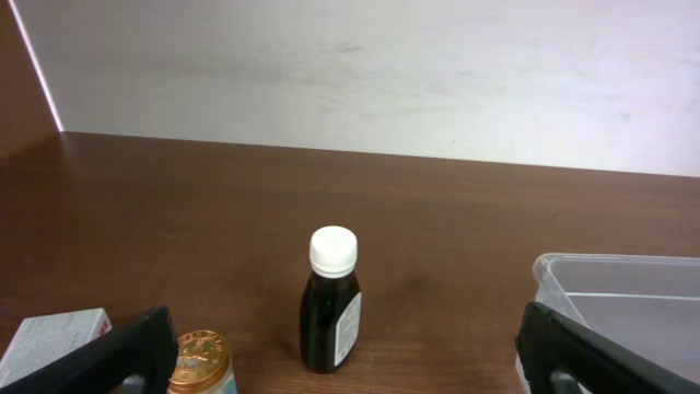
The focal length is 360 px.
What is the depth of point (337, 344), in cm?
24.7
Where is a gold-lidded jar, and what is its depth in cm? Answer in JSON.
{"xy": [202, 364], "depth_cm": 20.9}
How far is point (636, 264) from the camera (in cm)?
24.0
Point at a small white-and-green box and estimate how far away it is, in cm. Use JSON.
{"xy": [49, 339], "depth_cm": 24.0}
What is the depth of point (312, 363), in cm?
25.7
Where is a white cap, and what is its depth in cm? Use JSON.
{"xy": [334, 252], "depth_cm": 21.6}
